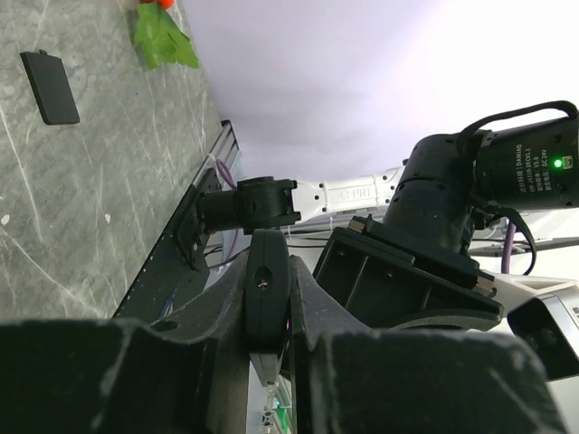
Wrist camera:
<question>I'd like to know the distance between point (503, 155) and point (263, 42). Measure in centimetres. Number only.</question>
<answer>56.2</answer>
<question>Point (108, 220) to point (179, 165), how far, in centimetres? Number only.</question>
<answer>18.8</answer>
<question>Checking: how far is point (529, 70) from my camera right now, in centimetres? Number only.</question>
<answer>66.8</answer>
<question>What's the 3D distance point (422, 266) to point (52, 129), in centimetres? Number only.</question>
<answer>31.0</answer>
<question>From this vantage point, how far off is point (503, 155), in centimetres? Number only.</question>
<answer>22.1</answer>
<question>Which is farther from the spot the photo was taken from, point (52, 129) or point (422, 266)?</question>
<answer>point (52, 129)</answer>
